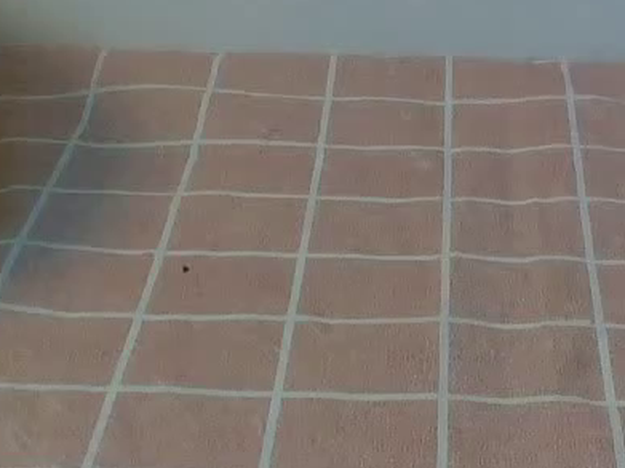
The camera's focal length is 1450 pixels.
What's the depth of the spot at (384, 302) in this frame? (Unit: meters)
0.458 meters
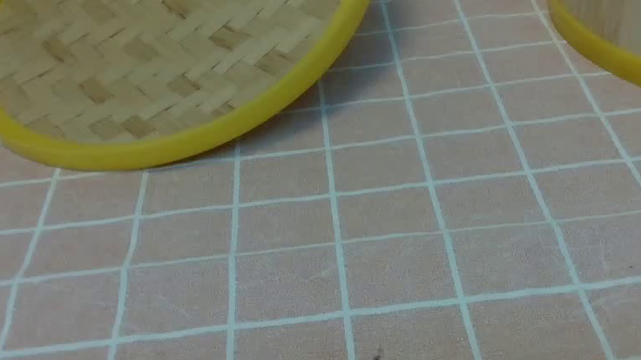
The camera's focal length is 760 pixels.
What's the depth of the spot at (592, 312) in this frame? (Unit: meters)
0.297 meters
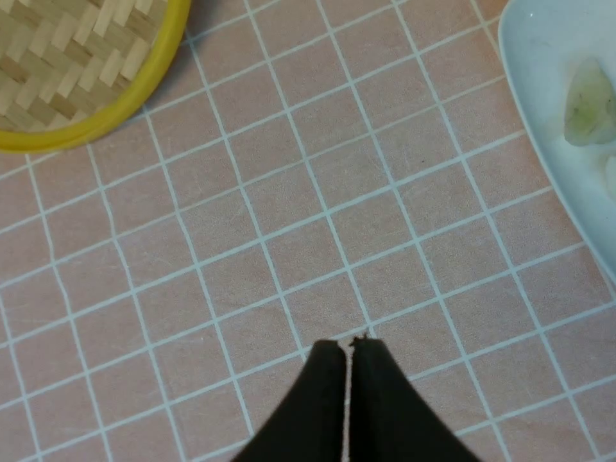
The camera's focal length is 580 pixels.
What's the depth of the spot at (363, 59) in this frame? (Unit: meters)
0.399 meters
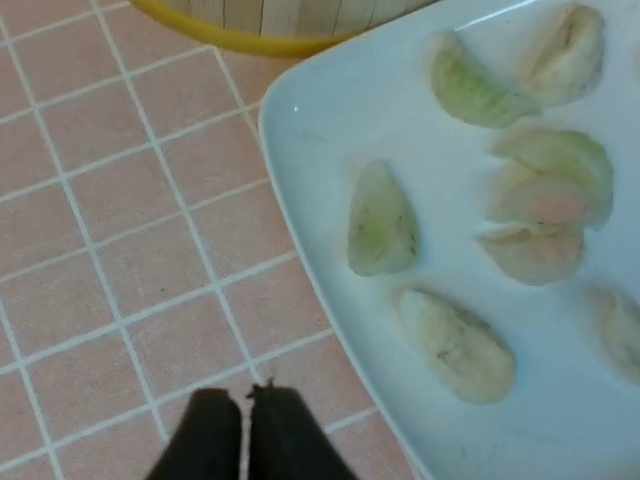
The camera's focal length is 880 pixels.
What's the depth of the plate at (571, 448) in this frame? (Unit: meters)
0.392 meters
